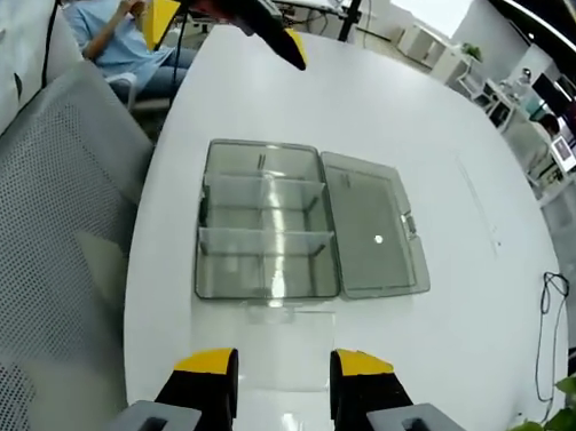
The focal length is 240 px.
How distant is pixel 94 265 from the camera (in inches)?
6.90

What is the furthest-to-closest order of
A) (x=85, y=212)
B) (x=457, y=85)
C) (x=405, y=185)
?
(x=457, y=85), (x=405, y=185), (x=85, y=212)

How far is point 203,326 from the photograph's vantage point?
18.7 cm

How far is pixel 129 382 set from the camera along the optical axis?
14.3cm

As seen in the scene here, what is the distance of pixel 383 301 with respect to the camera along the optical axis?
23.6 cm

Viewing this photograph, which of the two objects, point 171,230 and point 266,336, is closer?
point 266,336

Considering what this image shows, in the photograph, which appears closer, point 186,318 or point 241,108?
point 186,318

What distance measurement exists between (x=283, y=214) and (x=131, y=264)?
0.168 metres

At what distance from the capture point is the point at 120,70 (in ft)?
2.205

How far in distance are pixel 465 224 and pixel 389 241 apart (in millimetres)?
210

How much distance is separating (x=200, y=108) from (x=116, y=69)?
2.599 ft

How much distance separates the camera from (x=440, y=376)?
0.200 m

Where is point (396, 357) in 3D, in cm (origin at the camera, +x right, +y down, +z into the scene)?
(11.8, 14.7, 20.6)

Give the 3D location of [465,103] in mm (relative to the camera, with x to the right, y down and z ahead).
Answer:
(732, -495, 730)

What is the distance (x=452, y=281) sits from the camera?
270mm

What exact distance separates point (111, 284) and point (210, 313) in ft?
0.361

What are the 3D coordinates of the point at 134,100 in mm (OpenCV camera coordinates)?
(-586, -470, 727)

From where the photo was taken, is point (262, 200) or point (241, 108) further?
point (241, 108)

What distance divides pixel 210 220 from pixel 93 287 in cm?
14.0

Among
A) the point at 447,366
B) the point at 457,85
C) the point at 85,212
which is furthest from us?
the point at 457,85

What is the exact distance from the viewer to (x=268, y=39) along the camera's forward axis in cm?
19.4

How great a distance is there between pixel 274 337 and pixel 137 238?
6.58 inches

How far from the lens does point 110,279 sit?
18.9 centimetres
